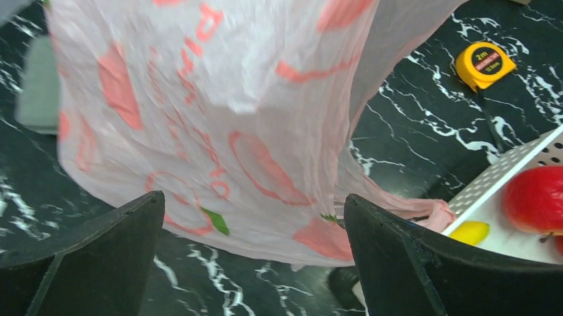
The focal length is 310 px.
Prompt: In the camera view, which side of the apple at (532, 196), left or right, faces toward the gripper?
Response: Left

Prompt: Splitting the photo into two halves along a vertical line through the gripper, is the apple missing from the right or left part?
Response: Left

